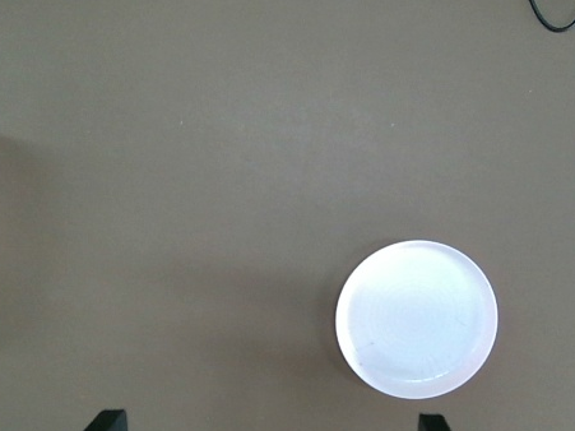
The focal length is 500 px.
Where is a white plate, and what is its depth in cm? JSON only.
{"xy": [416, 313], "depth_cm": 57.9}
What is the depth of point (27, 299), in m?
0.59
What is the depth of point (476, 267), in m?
0.56
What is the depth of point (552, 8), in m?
0.55
